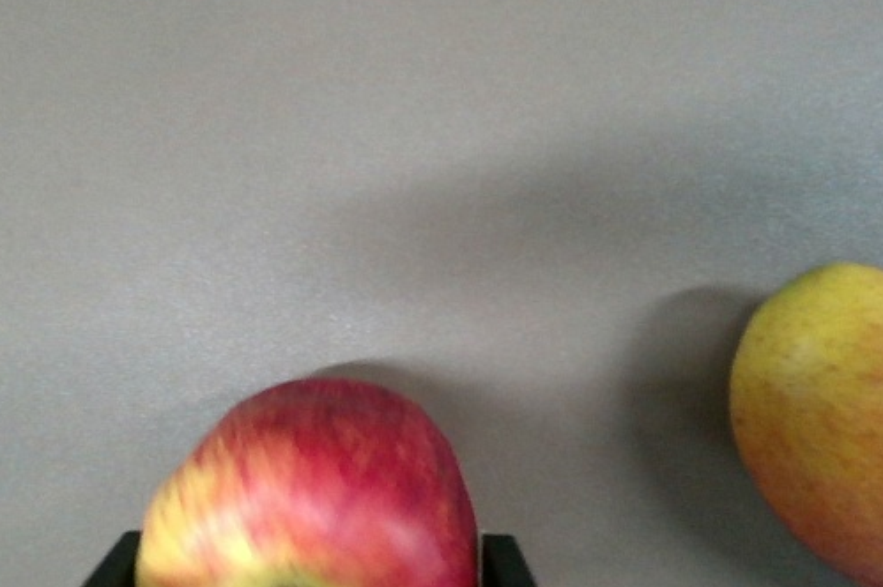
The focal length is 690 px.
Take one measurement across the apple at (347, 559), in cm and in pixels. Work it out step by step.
True size ≈ 6.4 cm
Edges: (137, 559), (476, 559)
Apparent size = 476 - 137 = 339 px
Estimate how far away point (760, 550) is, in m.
0.171
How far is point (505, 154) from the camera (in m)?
0.174
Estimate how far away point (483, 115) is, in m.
0.175
